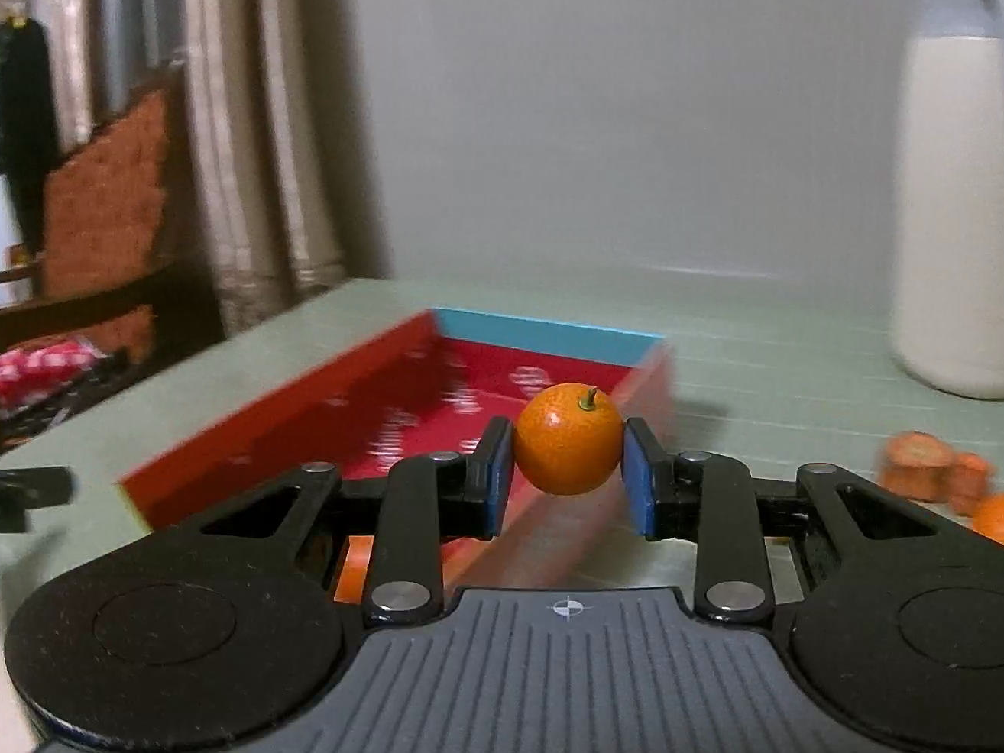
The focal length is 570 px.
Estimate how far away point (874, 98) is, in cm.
38.9
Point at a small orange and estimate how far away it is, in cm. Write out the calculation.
Location: (568, 439)
Opposite edges: (568, 382), (568, 496)
Size in the image = 496 - 382 = 114 px
Real size ≈ 2.5 cm
Distance = focal length · real size / size in the image = 570 · 2.5 / 114 = 12.5 cm
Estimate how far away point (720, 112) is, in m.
0.461
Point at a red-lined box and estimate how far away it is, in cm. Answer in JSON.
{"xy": [417, 378], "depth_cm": 35.5}
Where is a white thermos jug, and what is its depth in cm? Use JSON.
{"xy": [982, 195], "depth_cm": 24.1}
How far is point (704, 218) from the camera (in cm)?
49.9
